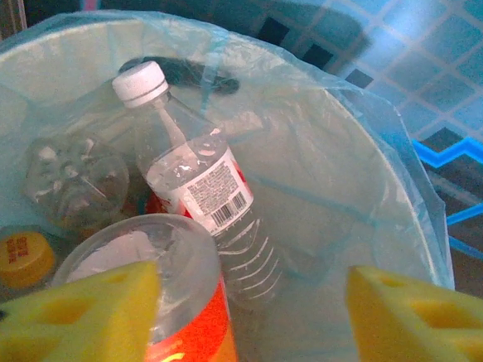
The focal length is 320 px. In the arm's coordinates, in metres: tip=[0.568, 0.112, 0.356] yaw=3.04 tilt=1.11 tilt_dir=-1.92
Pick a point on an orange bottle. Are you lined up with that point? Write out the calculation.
Orange bottle: pixel (168, 296)
Where the gripper would land if lowered straight down: (222, 294)
Offset right in the picture ≈ -0.018 m
Offset up in the picture ≈ -0.003 m
Picture right, in the arm's axes = (cos(yaw), sin(yaw)) = (cos(3.04), sin(3.04)) = (-0.995, 0.101)
Picture up, in the arm's axes = (-sin(yaw), cos(yaw)) = (-0.101, -0.995)
Move = offset right × picture right + offset up × picture up = -0.018 × (-0.995, 0.101) + (-0.003) × (-0.101, -0.995) = (0.018, 0.001) m
New position = tip + move = (0.568, 0.112) + (0.018, 0.001) = (0.586, 0.113) m
Distance to move = √(0.018² + 0.001²) = 0.018 m
Lined up (within 0.02 m)? 0.018 < 0.02, so yes
